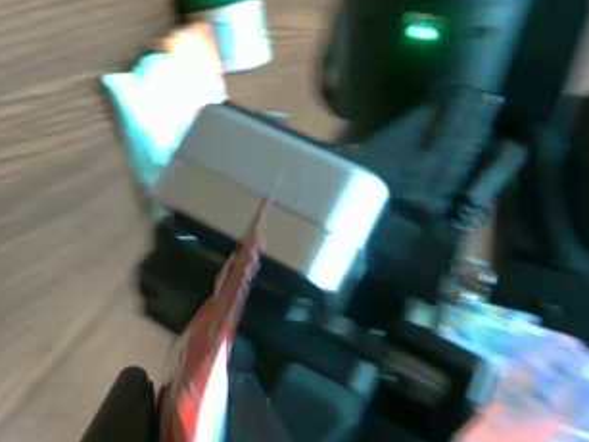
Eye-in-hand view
By what amount is the surface at (37, 341) deeper than the surface at (459, 385)?
roughly 21.1 cm
In this picture, how far from the camera is the surface at (342, 202)?
roughly 11.7 cm
How much is the distance from the surface at (37, 341) to the surface at (110, 10)?
roughly 24.8 cm
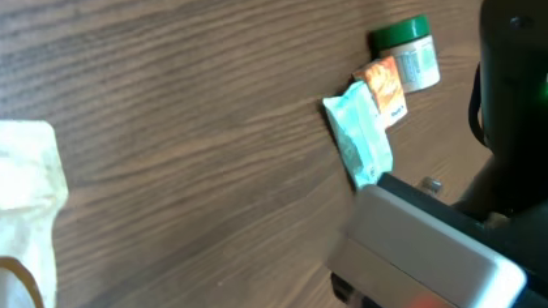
By what amount is the surface at (454, 107) deeper than the surface at (107, 298)?
roughly 42.9 cm
In this picture, how far from the camera is the surface at (189, 170)?
roughly 33.2 cm
How much is the distance from the surface at (367, 41) to the surface at (226, 129)?
roughly 25.5 cm
